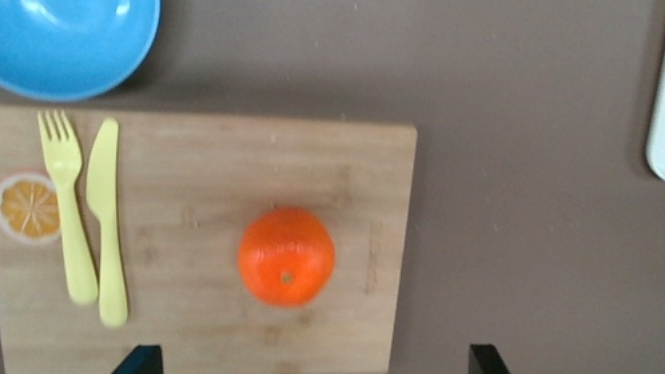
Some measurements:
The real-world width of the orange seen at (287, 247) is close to 7.1 centimeters.
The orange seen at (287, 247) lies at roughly 37.1 centimeters from the camera.
